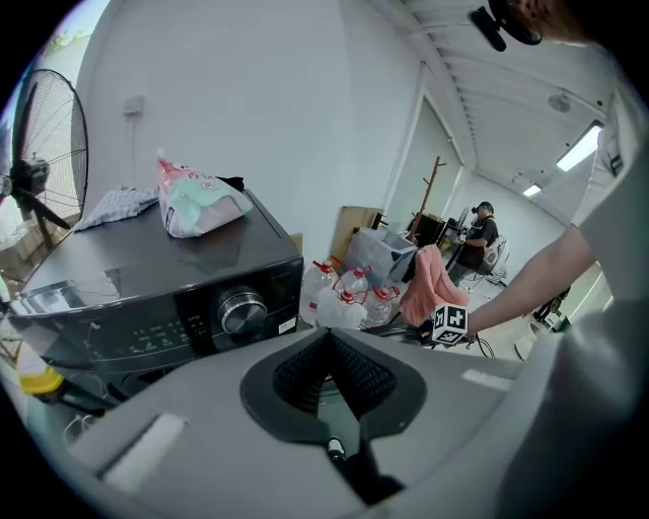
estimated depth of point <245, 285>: 18 centimeters
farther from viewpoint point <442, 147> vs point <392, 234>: point <442, 147>
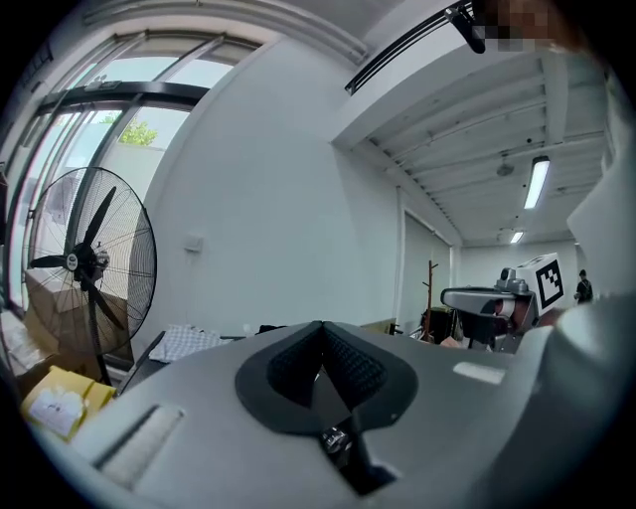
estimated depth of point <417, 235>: 235 centimeters
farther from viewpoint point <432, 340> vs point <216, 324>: point <432, 340>
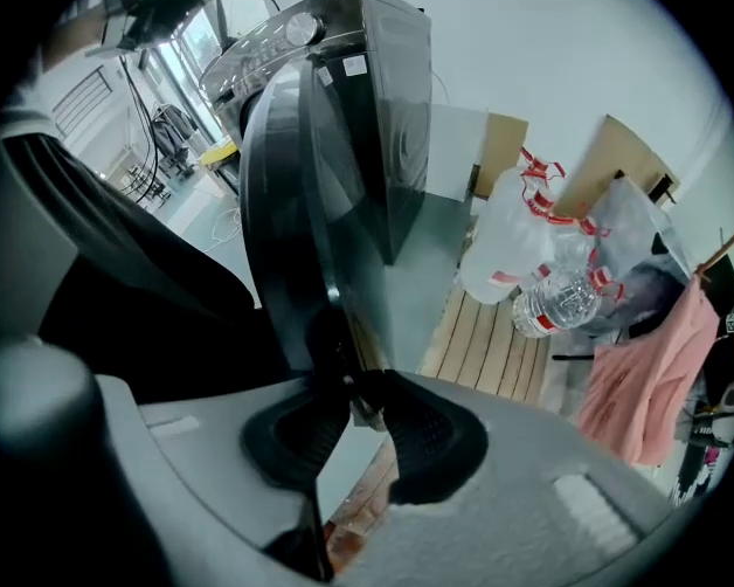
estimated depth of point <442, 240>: 79 centimeters
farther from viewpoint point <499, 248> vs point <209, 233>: point <209, 233>
